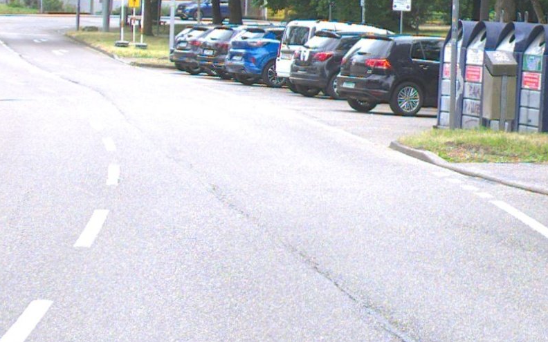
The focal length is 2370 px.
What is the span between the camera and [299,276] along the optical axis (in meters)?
14.6

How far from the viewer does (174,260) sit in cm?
1561

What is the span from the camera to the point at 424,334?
1187 cm

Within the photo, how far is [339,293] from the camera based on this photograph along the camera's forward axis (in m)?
13.8

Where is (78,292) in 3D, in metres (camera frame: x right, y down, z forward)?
(-1.12, 0.69, 13.68)

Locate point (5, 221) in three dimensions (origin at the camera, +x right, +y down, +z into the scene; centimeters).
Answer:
(-206, 38, 1841)

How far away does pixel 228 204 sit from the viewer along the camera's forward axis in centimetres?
2026

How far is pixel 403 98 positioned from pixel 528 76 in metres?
11.9

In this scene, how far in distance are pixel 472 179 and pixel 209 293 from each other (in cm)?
1012

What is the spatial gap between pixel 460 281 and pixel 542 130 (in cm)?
1765

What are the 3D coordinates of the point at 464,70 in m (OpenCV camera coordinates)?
(2.80, -1.47, 34.85)

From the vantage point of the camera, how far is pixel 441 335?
11.8 m

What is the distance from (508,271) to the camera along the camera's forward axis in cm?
1498

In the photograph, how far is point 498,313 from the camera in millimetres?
12748

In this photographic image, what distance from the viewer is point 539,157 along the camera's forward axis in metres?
26.3
